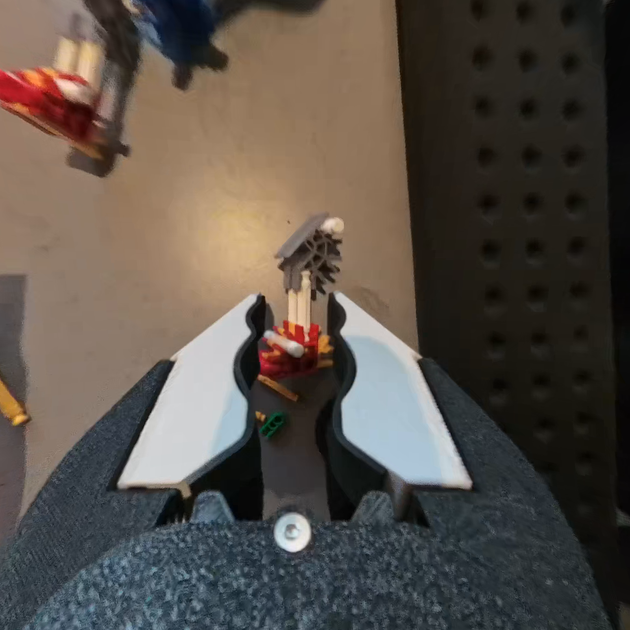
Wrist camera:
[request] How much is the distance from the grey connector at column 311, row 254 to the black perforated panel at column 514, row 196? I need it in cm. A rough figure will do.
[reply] ~10 cm
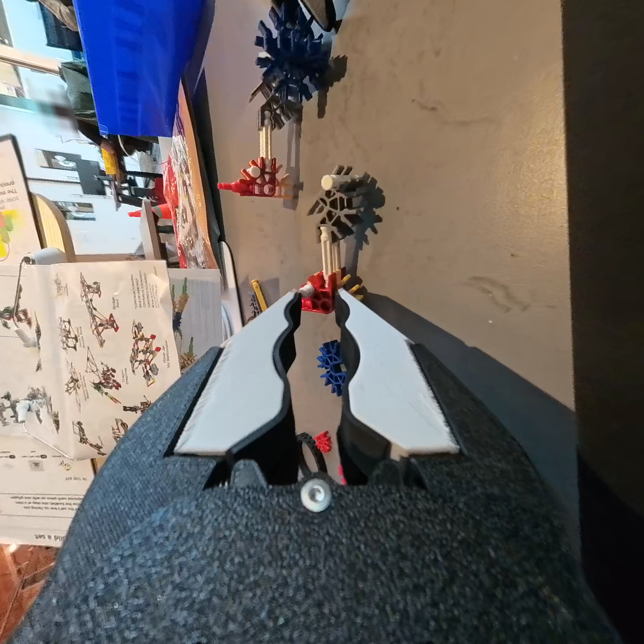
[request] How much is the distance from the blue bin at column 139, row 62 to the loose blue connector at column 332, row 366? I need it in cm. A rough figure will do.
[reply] ~42 cm
